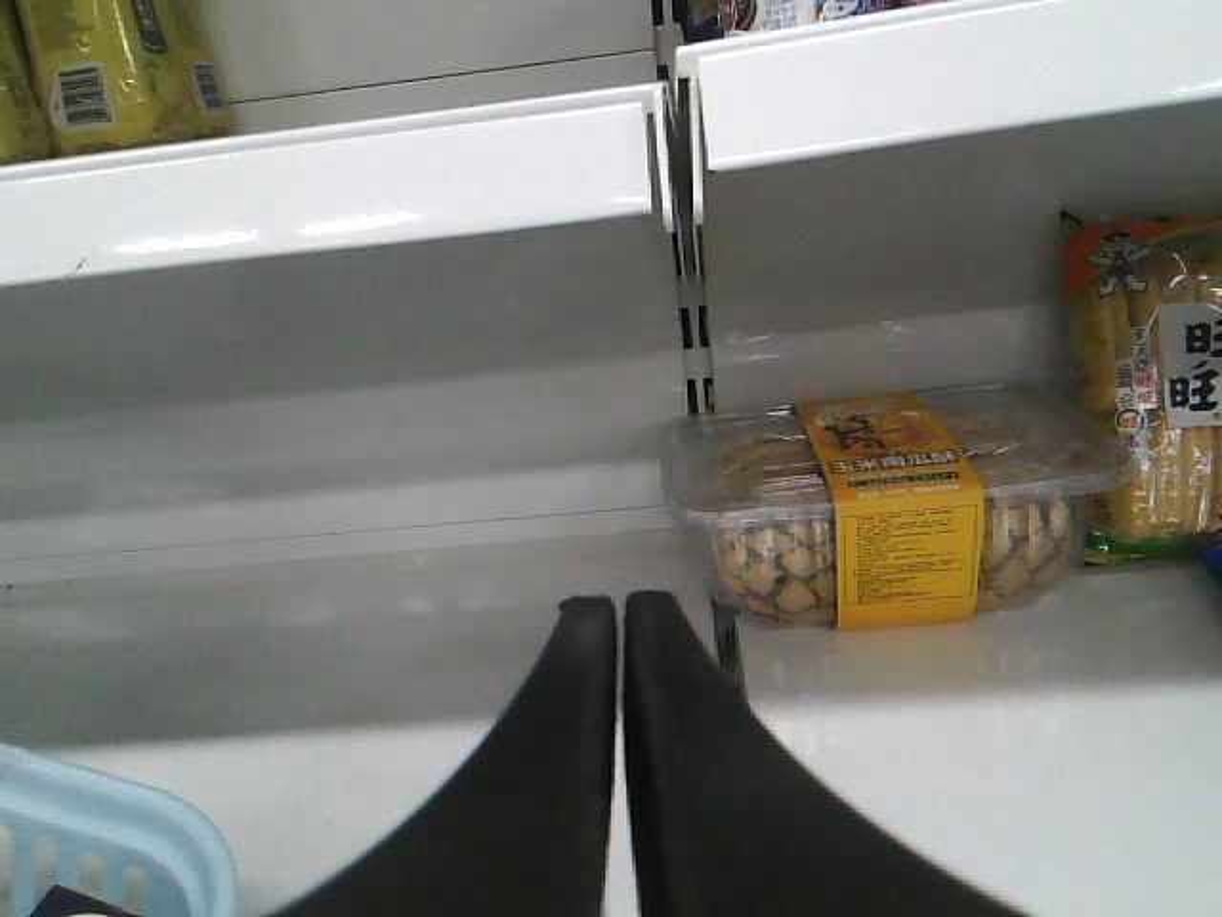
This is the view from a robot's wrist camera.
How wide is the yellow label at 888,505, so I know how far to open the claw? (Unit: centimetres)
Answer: about 7.2 cm
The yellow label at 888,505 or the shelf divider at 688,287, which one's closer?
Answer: the yellow label
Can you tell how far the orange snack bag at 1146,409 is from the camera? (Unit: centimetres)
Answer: about 52.9 cm
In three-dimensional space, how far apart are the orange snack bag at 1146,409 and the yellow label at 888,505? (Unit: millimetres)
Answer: about 179 mm
